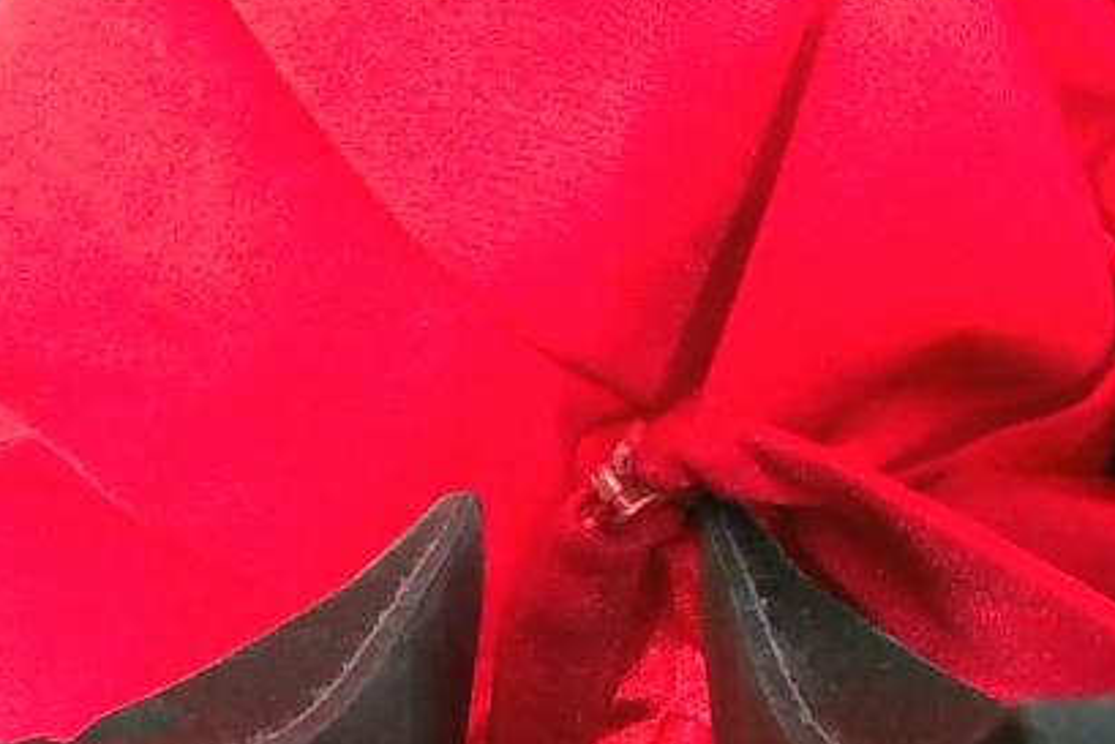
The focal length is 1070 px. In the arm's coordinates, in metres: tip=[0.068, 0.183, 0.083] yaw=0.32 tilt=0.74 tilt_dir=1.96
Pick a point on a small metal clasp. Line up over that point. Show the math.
Small metal clasp: pixel (625, 489)
Spot straight below the gripper: (588, 520)
Gap right in the image ~ 0.006 m
Gap up in the image ~ 0.004 m
Image right, in the arm's axes = (cos(yaw), sin(yaw)) = (cos(0.32), sin(0.32)) = (0.949, 0.315)
Image up, in the arm's axes = (-sin(yaw), cos(yaw)) = (-0.315, 0.949)
Move = gap right * image right + gap up * image up = 0.006 * (0.949, 0.315) + 0.004 * (-0.315, 0.949) = (0.004, 0.006) m
Target = tip + move = (0.068, 0.183) + (0.004, 0.006) = (0.072, 0.189) m
Distance to move = sqrt(0.004**2 + 0.006**2) = 0.007 m
Lined up before the move (within 0.02 m)? 0.007 < 0.02, so yes
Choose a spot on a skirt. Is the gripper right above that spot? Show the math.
Skirt: pixel (434, 129)
Spot straight below the gripper: (588, 520)
Gap right in the image ~ -0.022 m
Gap up in the image ~ 0.054 m
Image right, in the arm's axes = (cos(yaw), sin(yaw)) = (cos(0.32), sin(0.32)) = (0.949, 0.315)
Image up, in the arm's axes = (-sin(yaw), cos(yaw)) = (-0.315, 0.949)
Move = gap right * image right + gap up * image up = -0.022 * (0.949, 0.315) + 0.054 * (-0.315, 0.949) = (-0.038, 0.044) m
Target = tip + move = (0.068, 0.183) + (-0.038, 0.044) = (0.030, 0.227) m
Distance to move = sqrt((-0.038)**2 + 0.044**2) = 0.058 m
Lined up (within 0.02 m)? 0.058 >= 0.02, so no
